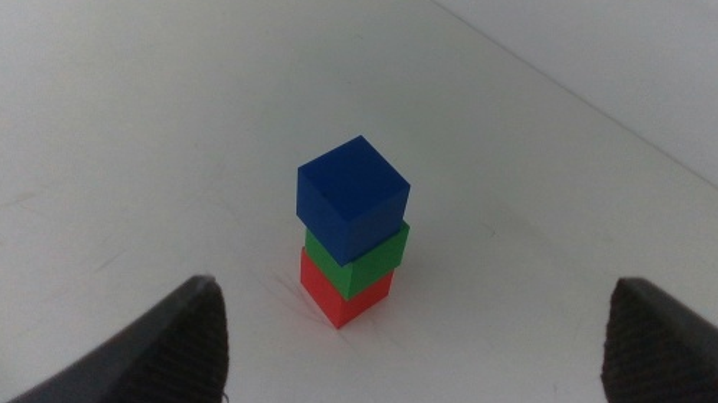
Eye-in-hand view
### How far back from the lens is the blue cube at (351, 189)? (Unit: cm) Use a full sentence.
The z-distance from the camera to the blue cube at (351, 189) is 39 centimetres.

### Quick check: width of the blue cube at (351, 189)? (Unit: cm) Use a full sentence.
A grasp on the blue cube at (351, 189) requires a jaw opening of about 7 centimetres.

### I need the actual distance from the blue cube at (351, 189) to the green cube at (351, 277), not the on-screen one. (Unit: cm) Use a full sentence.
The direct distance between the blue cube at (351, 189) and the green cube at (351, 277) works out to 7 centimetres.

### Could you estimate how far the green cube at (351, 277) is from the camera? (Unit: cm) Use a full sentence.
In camera coordinates, the green cube at (351, 277) has a depth of 42 centimetres.

